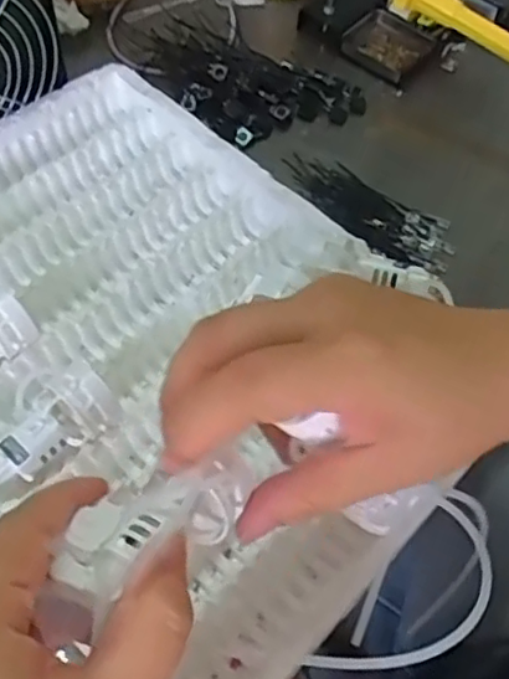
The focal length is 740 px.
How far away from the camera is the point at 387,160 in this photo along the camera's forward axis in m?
0.623

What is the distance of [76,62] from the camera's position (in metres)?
0.589

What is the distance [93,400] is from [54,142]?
21.9cm

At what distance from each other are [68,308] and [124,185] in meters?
0.090

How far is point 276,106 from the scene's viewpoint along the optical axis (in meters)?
0.537

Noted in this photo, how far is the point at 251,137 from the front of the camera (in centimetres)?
52.2

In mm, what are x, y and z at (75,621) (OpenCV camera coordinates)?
(-52, 82, 223)

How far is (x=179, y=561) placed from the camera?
0.790 feet

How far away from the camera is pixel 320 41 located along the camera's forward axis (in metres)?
0.584

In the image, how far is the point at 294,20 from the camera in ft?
1.971

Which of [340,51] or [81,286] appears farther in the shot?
[340,51]

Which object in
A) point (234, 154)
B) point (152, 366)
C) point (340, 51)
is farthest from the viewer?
point (340, 51)

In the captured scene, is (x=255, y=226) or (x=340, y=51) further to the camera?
(x=340, y=51)

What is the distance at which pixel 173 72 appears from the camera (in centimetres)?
54.9

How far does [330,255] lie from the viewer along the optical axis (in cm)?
40.2

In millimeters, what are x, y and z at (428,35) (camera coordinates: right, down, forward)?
(141, -246, 587)

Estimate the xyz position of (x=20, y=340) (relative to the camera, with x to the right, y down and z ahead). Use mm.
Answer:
(-119, 0, 381)

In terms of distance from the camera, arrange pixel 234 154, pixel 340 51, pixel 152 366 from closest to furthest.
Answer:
pixel 152 366
pixel 234 154
pixel 340 51

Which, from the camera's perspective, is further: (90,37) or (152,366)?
(90,37)

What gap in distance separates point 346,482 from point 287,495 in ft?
0.074

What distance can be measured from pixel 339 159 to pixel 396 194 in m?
0.142

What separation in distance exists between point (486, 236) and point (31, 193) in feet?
1.263

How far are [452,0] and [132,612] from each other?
477 mm
